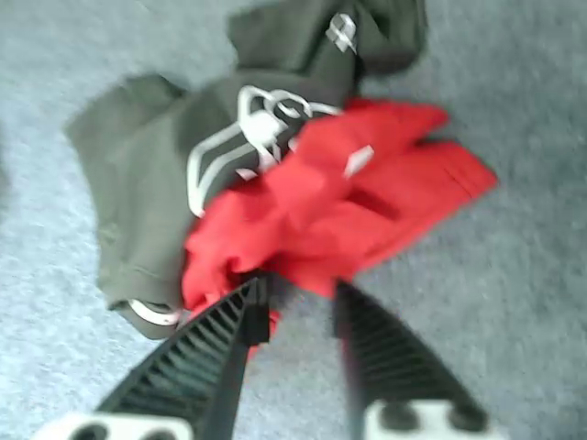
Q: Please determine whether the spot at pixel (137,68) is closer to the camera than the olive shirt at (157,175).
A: no
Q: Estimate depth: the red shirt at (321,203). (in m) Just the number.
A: 0.215
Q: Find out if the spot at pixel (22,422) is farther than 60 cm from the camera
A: no
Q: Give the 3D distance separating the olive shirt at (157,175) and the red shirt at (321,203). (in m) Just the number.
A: 0.106
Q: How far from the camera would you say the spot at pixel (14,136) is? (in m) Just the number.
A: 0.389
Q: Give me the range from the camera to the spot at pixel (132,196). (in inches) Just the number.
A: 10.5
